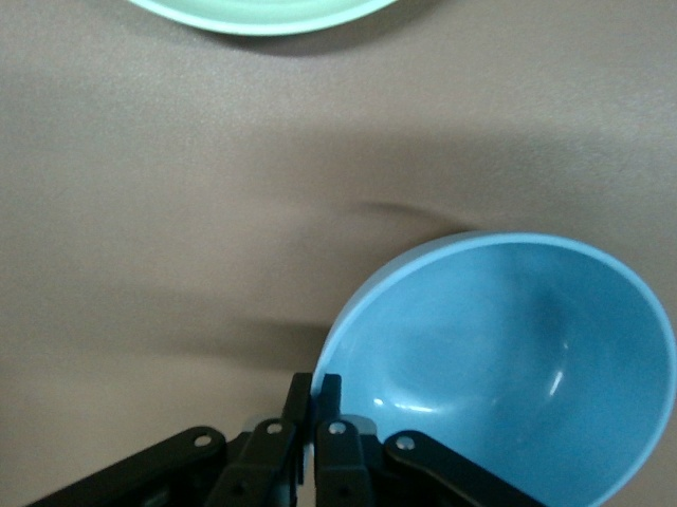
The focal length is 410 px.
What's the depth of point (472, 342) in this frame? Approx. 193 millimeters.
Can you tell how far the bowl at (508, 360) is from the camera? Approx. 193 millimeters.
Along the viewing direction, how far away is point (589, 223)? Approx. 183 millimeters.
